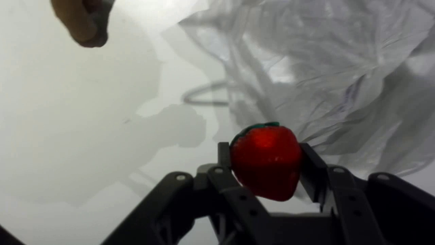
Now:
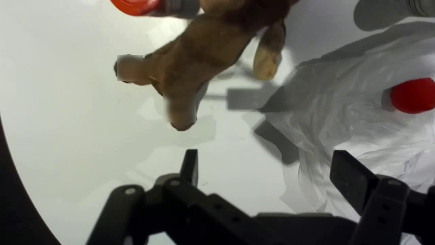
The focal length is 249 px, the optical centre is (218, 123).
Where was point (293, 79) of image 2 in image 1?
out of view
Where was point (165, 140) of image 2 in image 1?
[74, 66]
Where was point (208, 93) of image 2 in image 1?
[115, 2]
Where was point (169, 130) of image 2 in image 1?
[77, 53]
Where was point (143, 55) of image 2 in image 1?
out of view
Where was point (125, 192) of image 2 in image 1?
on the gripper
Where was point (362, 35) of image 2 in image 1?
out of view
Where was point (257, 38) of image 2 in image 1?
out of view
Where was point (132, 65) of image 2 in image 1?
out of view
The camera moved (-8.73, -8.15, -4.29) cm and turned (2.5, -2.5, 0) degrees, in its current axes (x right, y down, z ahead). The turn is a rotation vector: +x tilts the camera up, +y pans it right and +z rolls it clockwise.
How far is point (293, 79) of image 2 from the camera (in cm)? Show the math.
In image 1: out of view, so can't triangulate
Depth ≈ 30.7 cm
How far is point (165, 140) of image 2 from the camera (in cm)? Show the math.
In image 1: (74, 66)
Lens distortion: small
With the camera's turn undone = (74, 66) rotated by (-2.5, 2.5, 0) degrees = (89, 79)
Disparity in x = 89 − 165 = -76 px
Pixels from centre = 89 − 218 = -129 px
Depth = (focal length × move right − pixels from centre × move ahead) / disparity = (249 × (-8.73) − (-129) × (-4.29)) / (-76) = (-2173.77 − 553.41) / (-76) = -2727.18 / (-76) = 35.9 cm
